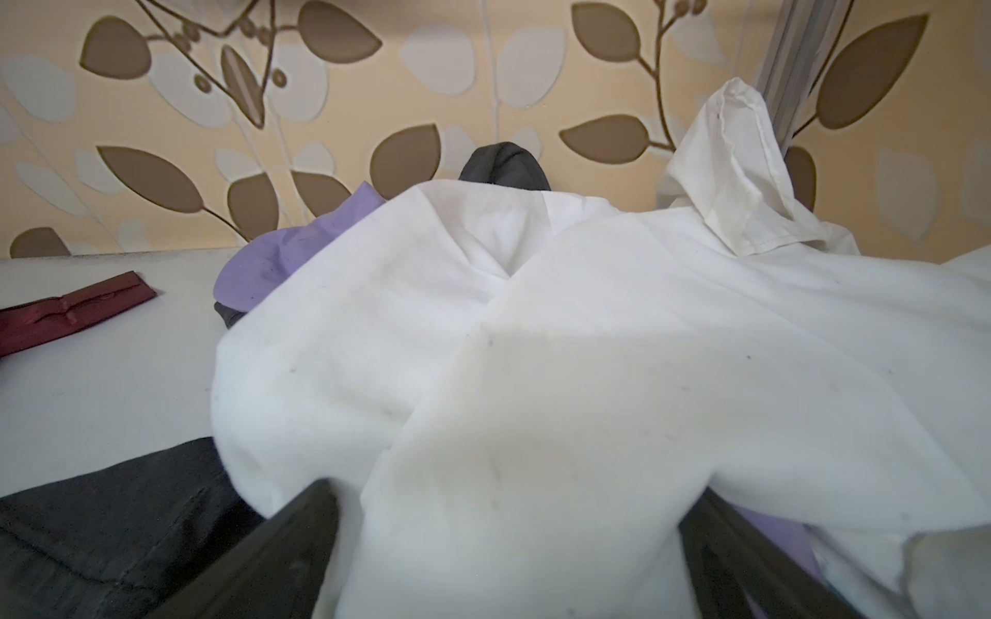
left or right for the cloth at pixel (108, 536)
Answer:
Left
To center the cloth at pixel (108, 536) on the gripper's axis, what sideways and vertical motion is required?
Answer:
Left by 0.176m, then down by 0.070m
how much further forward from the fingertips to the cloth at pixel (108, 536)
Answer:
0.035m
